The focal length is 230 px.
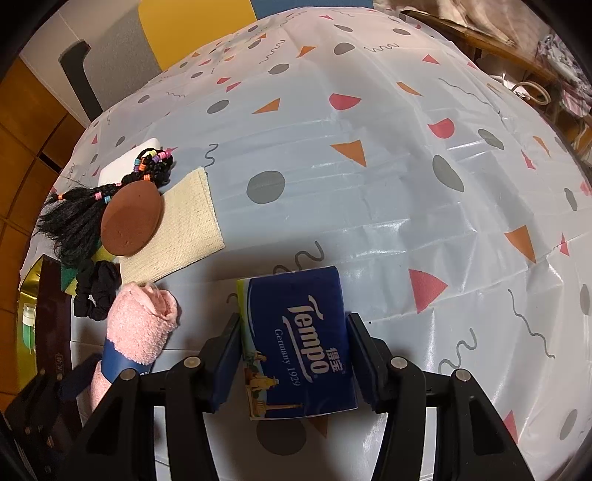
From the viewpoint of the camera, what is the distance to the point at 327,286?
10.8 cm

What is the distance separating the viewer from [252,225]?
0.16 meters

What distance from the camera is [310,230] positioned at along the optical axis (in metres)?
0.15

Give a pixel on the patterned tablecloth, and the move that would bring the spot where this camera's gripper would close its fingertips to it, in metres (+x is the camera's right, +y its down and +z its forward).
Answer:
(370, 148), offset (0.058, -0.122, 0.026)

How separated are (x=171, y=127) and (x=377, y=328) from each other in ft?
1.10

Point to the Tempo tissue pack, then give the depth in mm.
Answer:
(296, 344), 98 mm

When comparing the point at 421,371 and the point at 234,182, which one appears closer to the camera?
the point at 421,371

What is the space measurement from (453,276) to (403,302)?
38 millimetres

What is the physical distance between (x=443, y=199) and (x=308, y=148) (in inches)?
4.43

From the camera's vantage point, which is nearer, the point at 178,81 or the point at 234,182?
the point at 234,182

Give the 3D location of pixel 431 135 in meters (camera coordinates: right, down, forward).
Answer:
(0.107, -0.096, 0.136)

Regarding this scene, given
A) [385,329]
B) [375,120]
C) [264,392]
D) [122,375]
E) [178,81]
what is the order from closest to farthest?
[122,375] < [264,392] < [385,329] < [375,120] < [178,81]

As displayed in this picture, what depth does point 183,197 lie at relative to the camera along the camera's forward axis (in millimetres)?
174

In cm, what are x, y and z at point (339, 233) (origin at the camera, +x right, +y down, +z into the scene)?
(2.9, -1.6, 14.2)

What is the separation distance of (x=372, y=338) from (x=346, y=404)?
0.03 meters

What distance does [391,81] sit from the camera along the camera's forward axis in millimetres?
158

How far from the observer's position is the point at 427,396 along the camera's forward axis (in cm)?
6.1

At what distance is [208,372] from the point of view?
7.2 centimetres

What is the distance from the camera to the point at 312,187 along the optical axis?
0.16m
